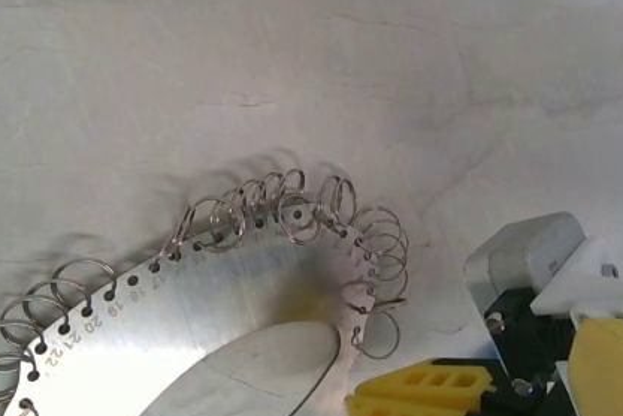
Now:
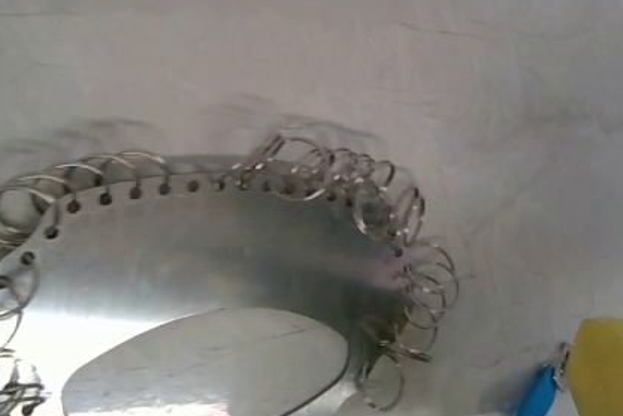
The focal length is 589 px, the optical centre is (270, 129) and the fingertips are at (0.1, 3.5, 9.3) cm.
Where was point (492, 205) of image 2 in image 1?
[443, 180]
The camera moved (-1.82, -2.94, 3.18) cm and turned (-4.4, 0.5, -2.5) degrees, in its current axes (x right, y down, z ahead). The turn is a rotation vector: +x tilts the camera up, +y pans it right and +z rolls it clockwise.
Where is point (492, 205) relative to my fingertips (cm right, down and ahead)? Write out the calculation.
In image 1: (443, 180)
Lens distortion: small
With the camera's turn undone = (443, 180) rotated by (4.4, -0.5, 2.5) degrees = (435, 142)
Parallax in y = 142 - 205 = -63 px
Pixels from centre = 142 - 129 = 13 px
Depth = (focal length × move down - pixels from centre × move ahead) / parallax = (589 × (-2.94) - 13 × 3.18) / (-63) = (-1731.66 - 41.34) / (-63) = -1773 / (-63) = 28.1 cm
Right of the camera = (x - centre x) × depth / focal length = (492 - 270) × 28.1 / 589 = 10.6 cm
Down from the camera = (y - centre y) × depth / focal length = (205 - 129) × 28.1 / 589 = 3.6 cm
From the fingertips = (right, down, depth) - fingertips = (10.6, 3.6, 28.1) - (0.1, 3.5, 9.3) = (10.5, 0.1, 18.8) cm
Between the fingers? no
